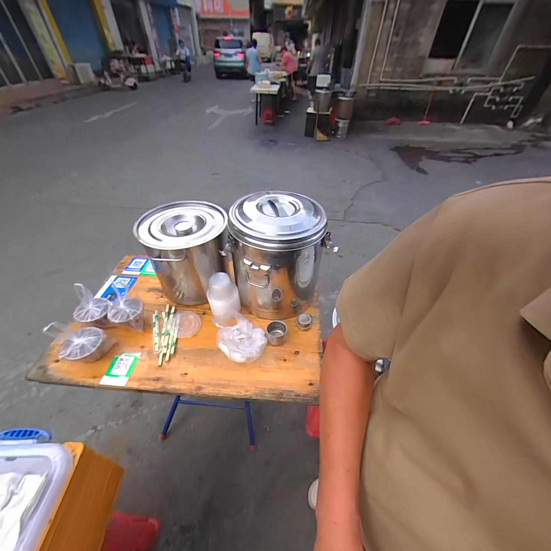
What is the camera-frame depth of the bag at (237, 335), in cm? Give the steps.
Opposite edges: (216, 338), (266, 338)
Actual span across the view ≈ 16.9 cm
Span in pixels = 266 - 216 = 50 px
Focal length ≈ 250 px
Distance = focal length · actual span / span in pixels = 250 · 16.9 / 50 = 84.5 cm
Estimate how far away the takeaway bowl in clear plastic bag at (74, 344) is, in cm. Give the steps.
Opposite edges: (43, 332), (113, 341)
Actual span across the view ≈ 22.2 cm
Span in pixels = √((113 - 43)² + (341 - 332)²) = 71 px
Distance = focal length · actual span / span in pixels = 250 · 22.2 / 71 = 78.2 cm
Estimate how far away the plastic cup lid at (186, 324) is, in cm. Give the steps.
Opposite edges: (188, 310), (188, 338)
Actual span across the view ≈ 10.3 cm
Span in pixels = 338 - 310 = 28 px
Distance = focal length · actual span / span in pixels = 250 · 10.3 / 28 = 92.0 cm
